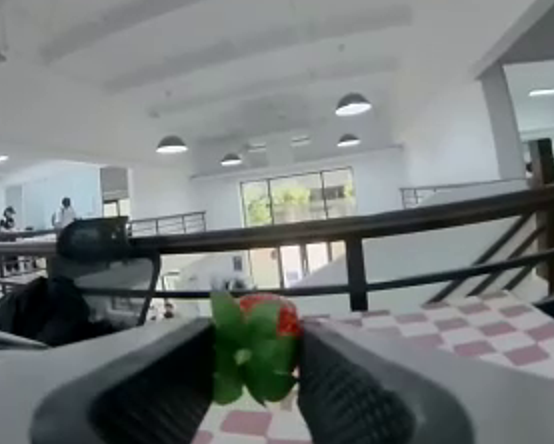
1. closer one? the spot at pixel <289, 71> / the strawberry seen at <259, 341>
the strawberry seen at <259, 341>
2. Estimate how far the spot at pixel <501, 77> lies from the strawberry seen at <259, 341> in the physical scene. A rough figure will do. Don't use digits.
four hundred sixteen centimetres
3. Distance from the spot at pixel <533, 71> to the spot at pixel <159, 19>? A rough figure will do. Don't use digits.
four hundred ninety-four centimetres
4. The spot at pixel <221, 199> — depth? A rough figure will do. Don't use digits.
seven hundred thirty-nine centimetres
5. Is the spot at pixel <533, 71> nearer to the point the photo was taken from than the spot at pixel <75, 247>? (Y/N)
N
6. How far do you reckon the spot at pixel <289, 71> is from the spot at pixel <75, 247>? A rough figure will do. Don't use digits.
four hundred ninety-four centimetres
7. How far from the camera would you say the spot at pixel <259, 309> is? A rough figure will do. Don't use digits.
ten centimetres
